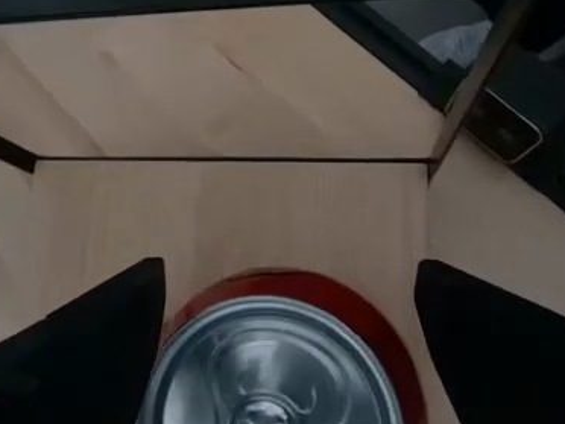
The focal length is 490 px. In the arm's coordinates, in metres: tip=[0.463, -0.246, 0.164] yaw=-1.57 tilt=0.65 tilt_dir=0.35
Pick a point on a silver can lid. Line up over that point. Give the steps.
Silver can lid: pixel (272, 397)
Where the gripper would land: (296, 285)
Gap right in the image ≈ -0.003 m
Gap up in the image ≈ -0.022 m
Image right, in the arm's axes = (cos(yaw), sin(yaw)) = (cos(-1.57), sin(-1.57)) = (0.001, -1.000)
Image up, in the arm's axes = (-sin(yaw), cos(yaw)) = (1.000, 0.001)
Move = gap right * image right + gap up * image up = -0.003 * (0.001, -1.000) + (-0.022) * (1.000, 0.001) = (-0.022, 0.003) m
Goal = tip + move = (0.463, -0.246) + (-0.022, 0.003) = (0.441, -0.243) m
Distance to move = sqrt((-0.022)^2 + 0.003^2) = 0.022 m
Already lined up (within 0.02 m)? 0.022 >= 0.02, so no
